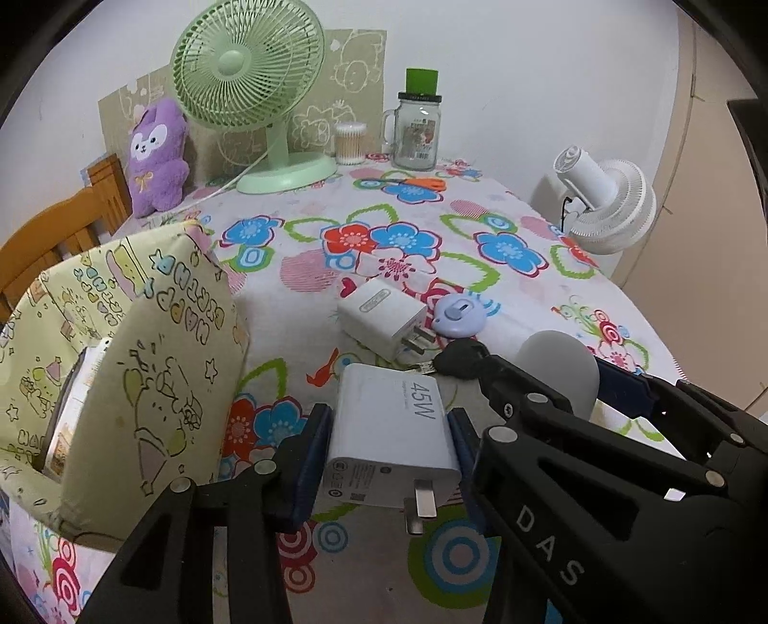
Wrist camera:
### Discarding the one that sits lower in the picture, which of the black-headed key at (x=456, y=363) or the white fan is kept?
the white fan

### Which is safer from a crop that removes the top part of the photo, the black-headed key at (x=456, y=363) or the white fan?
the black-headed key

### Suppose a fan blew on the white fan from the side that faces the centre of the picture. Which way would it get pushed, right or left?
right

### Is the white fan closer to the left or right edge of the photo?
right

